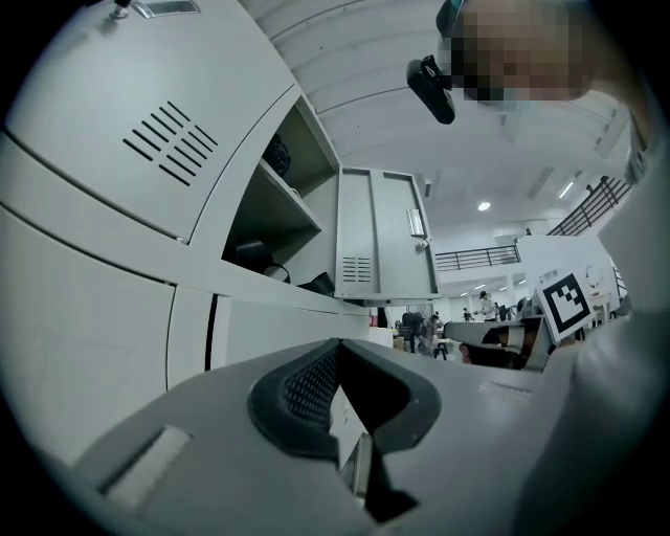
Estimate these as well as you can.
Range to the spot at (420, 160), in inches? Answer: Depth: 52.0in.
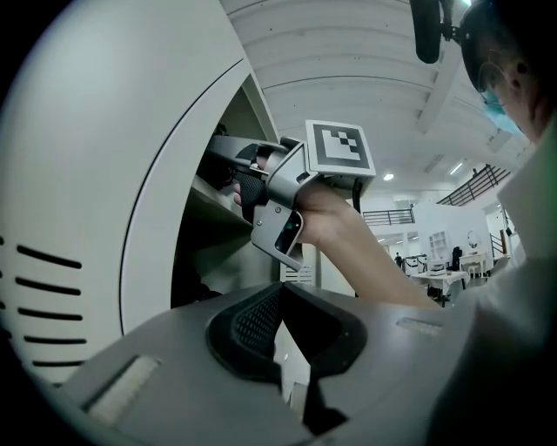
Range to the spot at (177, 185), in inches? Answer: Depth: 2.7in.
